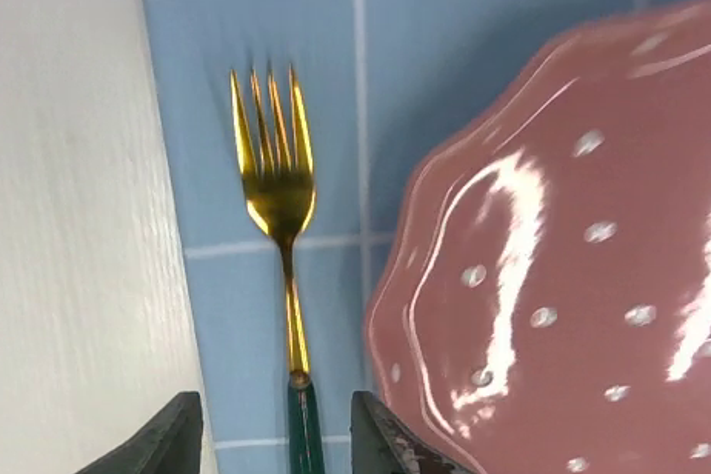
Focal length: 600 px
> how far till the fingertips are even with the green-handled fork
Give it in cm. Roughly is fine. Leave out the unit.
8
